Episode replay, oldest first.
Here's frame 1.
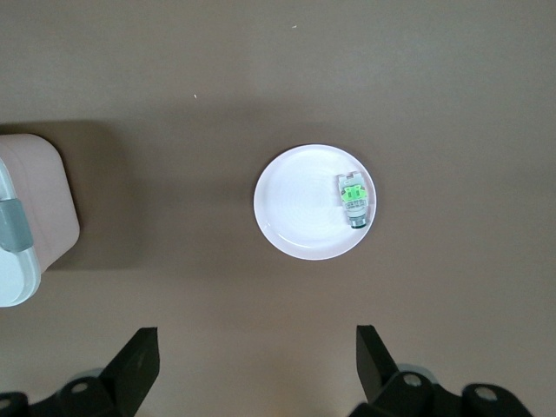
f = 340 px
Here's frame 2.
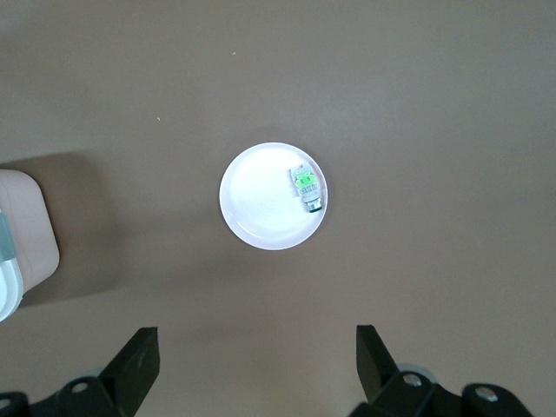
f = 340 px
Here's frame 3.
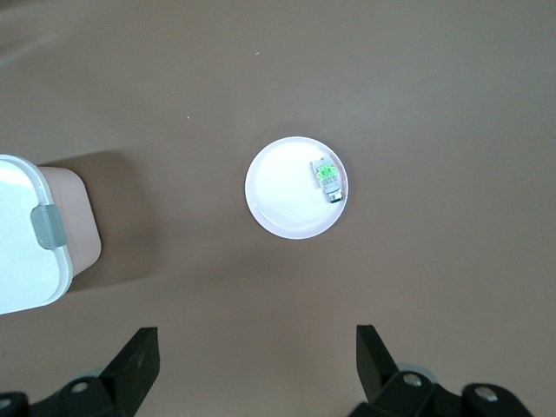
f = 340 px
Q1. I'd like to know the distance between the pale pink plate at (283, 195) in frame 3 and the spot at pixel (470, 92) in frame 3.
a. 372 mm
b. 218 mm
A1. a. 372 mm

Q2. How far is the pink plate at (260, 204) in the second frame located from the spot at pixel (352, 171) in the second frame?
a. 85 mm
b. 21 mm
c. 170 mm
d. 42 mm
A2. c. 170 mm

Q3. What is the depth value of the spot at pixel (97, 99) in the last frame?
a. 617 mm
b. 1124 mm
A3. a. 617 mm

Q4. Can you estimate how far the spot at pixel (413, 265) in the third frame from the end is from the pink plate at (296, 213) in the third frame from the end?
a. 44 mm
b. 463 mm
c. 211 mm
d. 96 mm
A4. c. 211 mm

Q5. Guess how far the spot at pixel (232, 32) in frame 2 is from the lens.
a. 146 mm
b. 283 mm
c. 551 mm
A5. c. 551 mm

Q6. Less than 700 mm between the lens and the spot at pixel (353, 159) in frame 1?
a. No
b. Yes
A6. b. Yes

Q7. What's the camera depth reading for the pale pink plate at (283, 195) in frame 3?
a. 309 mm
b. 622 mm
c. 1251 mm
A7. b. 622 mm

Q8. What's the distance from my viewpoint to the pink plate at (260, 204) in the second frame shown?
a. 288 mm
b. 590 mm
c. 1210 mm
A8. b. 590 mm

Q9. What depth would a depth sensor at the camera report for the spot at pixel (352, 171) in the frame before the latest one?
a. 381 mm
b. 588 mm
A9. b. 588 mm

